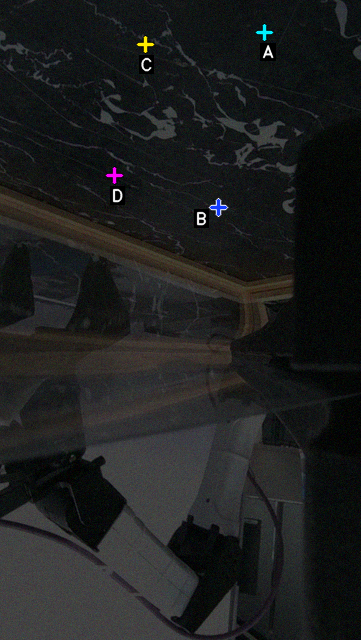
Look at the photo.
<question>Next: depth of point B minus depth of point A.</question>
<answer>Something like 13.7 cm.</answer>
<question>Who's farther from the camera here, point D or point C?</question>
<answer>Point D.</answer>
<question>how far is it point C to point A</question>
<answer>roughly 4.6 cm</answer>
